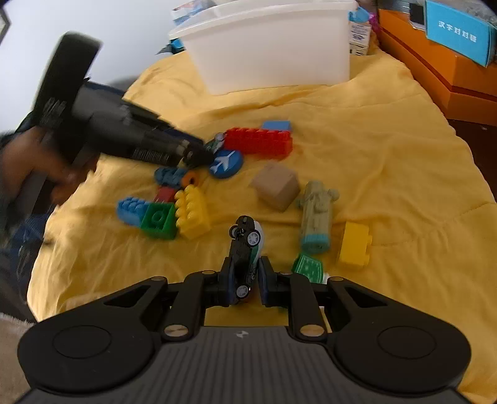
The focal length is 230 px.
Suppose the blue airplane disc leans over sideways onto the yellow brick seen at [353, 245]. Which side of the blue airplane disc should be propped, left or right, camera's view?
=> right
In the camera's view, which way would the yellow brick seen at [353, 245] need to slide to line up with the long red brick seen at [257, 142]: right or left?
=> left
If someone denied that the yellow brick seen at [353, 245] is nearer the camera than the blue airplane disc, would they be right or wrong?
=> wrong
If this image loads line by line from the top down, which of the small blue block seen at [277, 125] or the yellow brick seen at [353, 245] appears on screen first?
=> the small blue block
